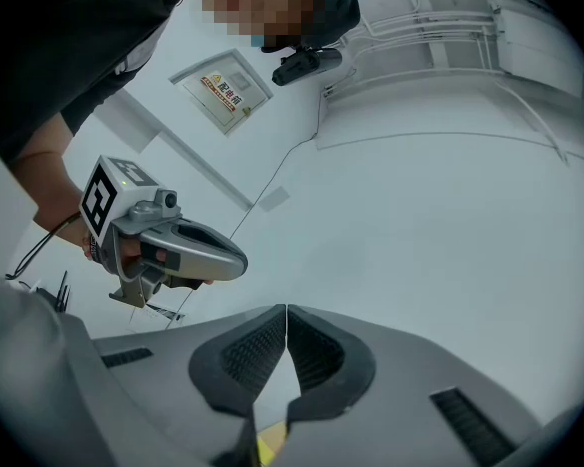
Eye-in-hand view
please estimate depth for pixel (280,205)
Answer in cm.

98.1

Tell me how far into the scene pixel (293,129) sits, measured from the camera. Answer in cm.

107.5

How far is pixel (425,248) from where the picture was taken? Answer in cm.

42.4

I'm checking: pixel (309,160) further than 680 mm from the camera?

Yes.

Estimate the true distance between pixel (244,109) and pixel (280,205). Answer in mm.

695

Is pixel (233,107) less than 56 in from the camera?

Yes.

